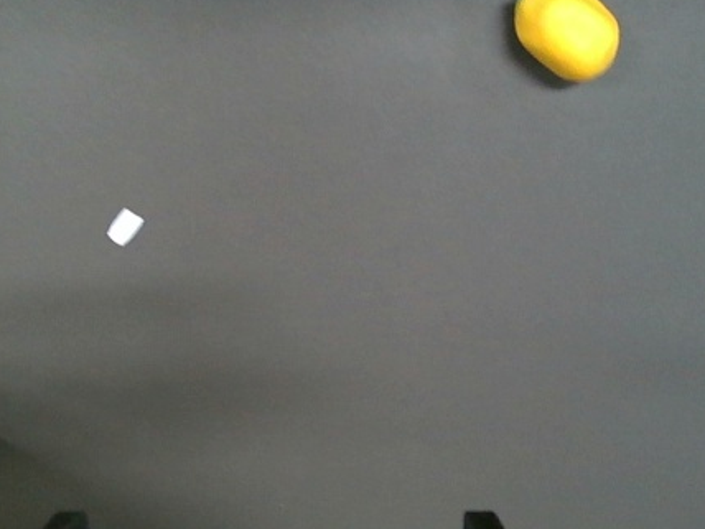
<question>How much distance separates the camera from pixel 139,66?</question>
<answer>489 millimeters</answer>
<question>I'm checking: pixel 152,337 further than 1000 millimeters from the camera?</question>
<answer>no</answer>
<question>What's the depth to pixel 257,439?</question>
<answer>565 millimeters</answer>
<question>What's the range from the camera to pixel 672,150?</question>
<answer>527 millimeters</answer>
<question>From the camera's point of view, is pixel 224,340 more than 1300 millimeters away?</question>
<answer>no</answer>
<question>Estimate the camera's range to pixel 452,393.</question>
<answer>565 millimeters</answer>
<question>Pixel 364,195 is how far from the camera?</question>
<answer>521 millimeters</answer>
